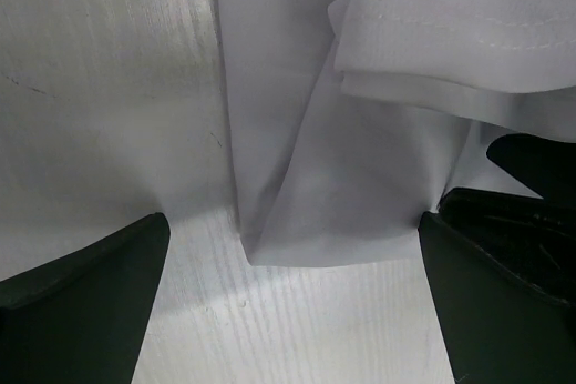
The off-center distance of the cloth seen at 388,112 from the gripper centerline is 31mm to the right.
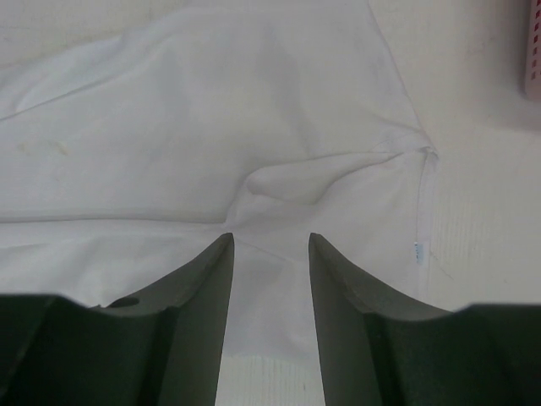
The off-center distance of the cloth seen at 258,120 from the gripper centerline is 11mm to the left.
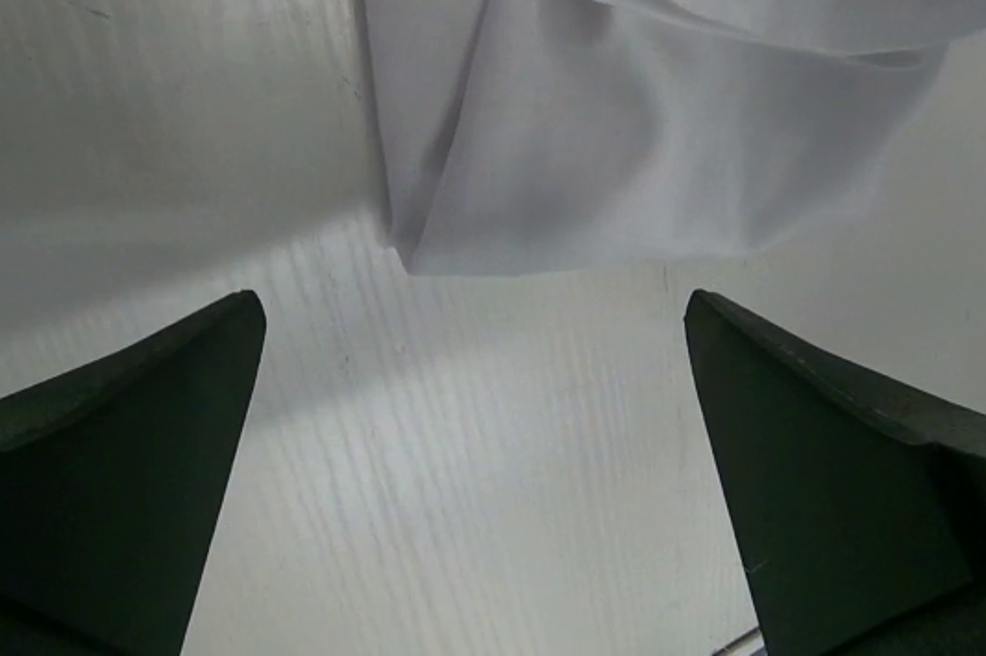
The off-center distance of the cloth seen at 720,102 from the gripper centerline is 70mm to the right.
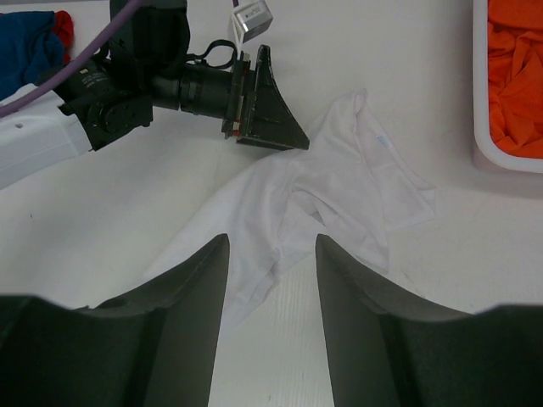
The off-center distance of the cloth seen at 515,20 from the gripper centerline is 285mm to the right.
